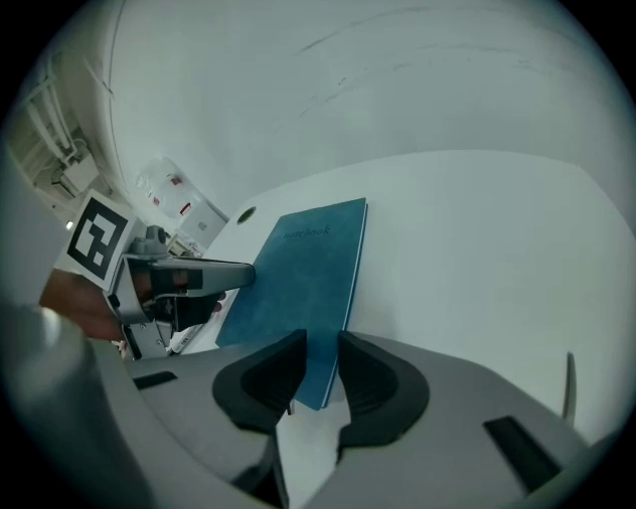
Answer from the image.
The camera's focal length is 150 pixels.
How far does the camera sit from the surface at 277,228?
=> 22.1 centimetres
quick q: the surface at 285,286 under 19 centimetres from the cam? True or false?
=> True
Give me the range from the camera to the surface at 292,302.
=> 13.9 centimetres
